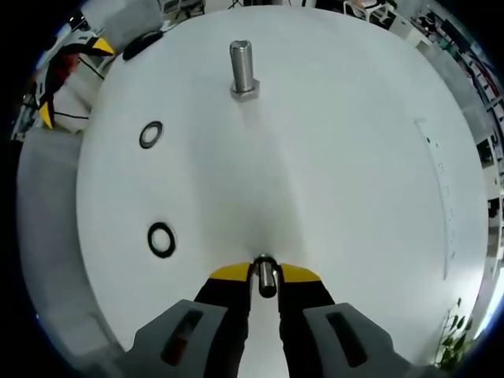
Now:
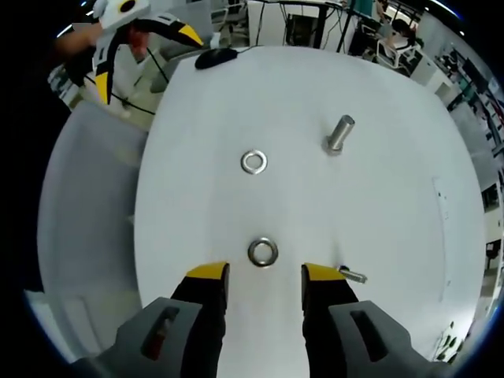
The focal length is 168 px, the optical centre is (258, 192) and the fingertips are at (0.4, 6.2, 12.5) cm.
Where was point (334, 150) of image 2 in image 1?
[243, 92]
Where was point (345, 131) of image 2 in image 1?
[244, 59]
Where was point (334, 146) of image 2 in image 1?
[243, 86]
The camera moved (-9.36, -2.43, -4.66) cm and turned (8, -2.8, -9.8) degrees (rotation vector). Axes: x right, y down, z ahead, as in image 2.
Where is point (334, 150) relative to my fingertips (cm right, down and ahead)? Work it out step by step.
Match in image 1: (243, 92)
Lens distortion: too large to triangulate
Depth: about 21.3 cm
Right of the camera: about 10.7 cm
Down from the camera: about -5.9 cm
Offset = (right, down, depth) - fingertips = (10.7, -5.9, 21.3) - (0.4, 6.2, 12.5) = (10.3, -12.1, 8.8) cm
If I closed now, would that point be between the fingertips? no
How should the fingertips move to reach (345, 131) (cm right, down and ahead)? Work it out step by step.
Match in image 1: (244, 59)
Lens distortion: too large to triangulate
Depth: about 17.5 cm
Right of the camera: about 10.7 cm
Down from the camera: about -7.5 cm
Offset = (right, down, depth) - fingertips = (10.7, -7.5, 17.5) - (0.4, 6.2, 12.5) = (10.3, -13.7, 5.0) cm
If I closed now, would that point be between the fingertips? no
